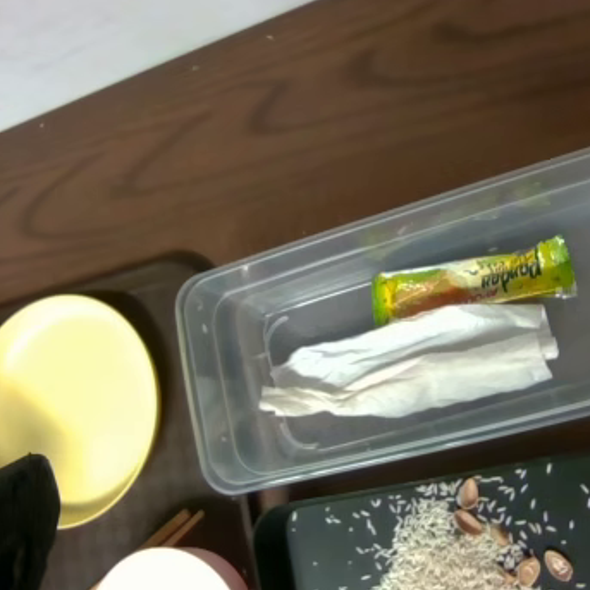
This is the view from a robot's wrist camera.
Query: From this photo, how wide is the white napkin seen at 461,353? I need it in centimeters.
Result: About 6.2 cm
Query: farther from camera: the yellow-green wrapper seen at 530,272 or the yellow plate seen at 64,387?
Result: The yellow plate
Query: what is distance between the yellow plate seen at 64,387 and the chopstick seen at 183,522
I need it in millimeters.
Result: About 156 mm
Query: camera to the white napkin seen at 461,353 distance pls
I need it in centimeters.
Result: About 35.8 cm
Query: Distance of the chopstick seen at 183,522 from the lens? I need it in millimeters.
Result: About 422 mm
